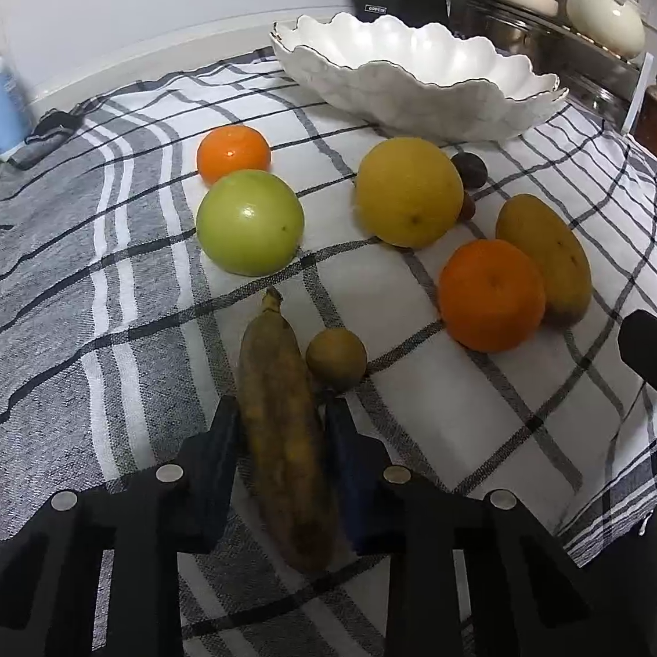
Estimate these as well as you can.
If the robot picked up the big yellow citrus, which horizontal direction would it need to carry it to reach the brown-spotted banana?
=> Left
When the small brown fruit seen at <336, 357> is moved to the mango, does it go right or left in the photo?
=> Right
With the gripper camera view in mind, would the brown-spotted banana be wider than 5 centimetres? Yes or no?
=> No
Looking through the camera, how would the big yellow citrus seen at <408, 190> have to move, left/right, up/down and forward/back, to end up at the checked cloth seen at <66, 329>? [cm]
=> 16.5 centimetres left, then 6.1 centimetres down, then 1.7 centimetres forward
The brown-spotted banana is fixed. To meet it, should the checked cloth seen at <66, 329> go farther from the camera or closer to the camera? Reply with one of those two words.
=> Closer
